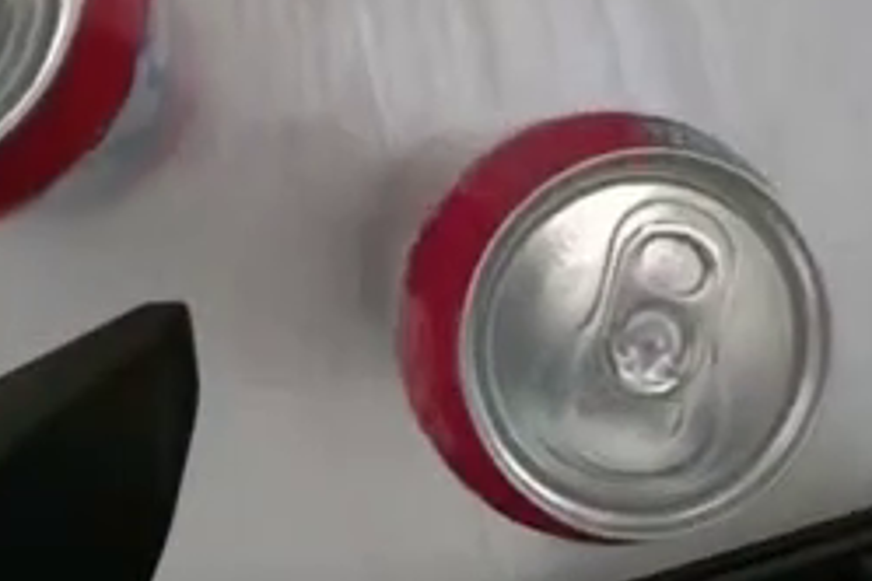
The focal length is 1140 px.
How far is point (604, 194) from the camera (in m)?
0.155
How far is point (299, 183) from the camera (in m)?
0.261
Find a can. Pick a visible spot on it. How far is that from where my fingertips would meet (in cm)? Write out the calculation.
Where the fingertips would meet: pixel (619, 363), depth ~ 10.9 cm
Can: pixel (611, 295), depth ~ 15.3 cm
Forward = object depth - fingertip depth = 15.3 - 10.9 = 4.4 cm
Right of the fingertips ~ 0.3 cm
Down from the fingertips ~ -0.2 cm
Total distance = sqrt(forward**2 + right**2 + down**2) = sqrt(4.4**2 + 0.3**2 + (-0.2)**2) = 4.4 cm
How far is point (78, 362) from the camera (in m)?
0.088
